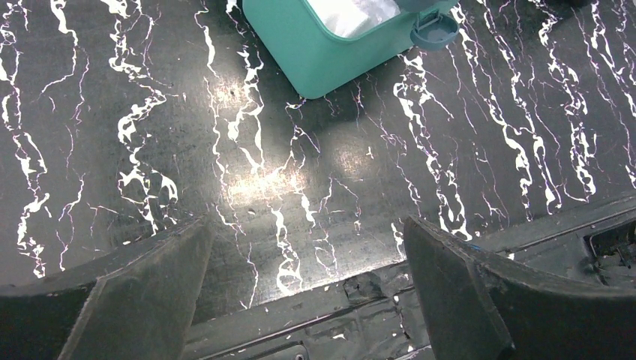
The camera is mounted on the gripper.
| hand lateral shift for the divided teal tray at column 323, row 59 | 1.3 cm right |
